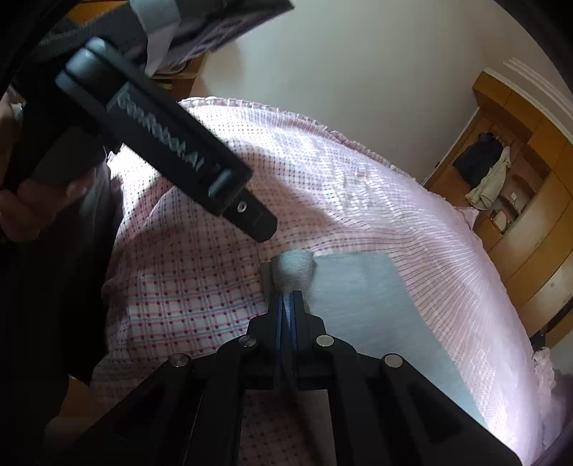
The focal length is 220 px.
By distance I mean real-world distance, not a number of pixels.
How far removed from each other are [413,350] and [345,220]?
160 mm

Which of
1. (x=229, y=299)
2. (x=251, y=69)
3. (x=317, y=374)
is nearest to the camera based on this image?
(x=317, y=374)

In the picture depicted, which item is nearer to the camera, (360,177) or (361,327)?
(361,327)

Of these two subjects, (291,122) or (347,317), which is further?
(291,122)

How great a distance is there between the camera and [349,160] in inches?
15.94

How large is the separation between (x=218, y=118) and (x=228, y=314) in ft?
0.86

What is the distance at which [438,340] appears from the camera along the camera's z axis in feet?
0.60

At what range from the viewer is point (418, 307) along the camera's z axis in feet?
0.67

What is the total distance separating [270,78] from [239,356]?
4.887 ft

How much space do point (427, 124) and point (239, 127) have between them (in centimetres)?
263.0

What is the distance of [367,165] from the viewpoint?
0.46m

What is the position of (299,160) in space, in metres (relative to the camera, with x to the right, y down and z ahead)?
(0.016, -0.111, 0.293)

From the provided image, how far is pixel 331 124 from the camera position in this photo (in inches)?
61.13

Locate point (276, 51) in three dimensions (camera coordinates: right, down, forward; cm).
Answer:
(-7.0, -114.1, 96.3)

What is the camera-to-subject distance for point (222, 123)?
0.26m

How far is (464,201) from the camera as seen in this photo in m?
2.27

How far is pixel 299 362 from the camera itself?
0.236ft
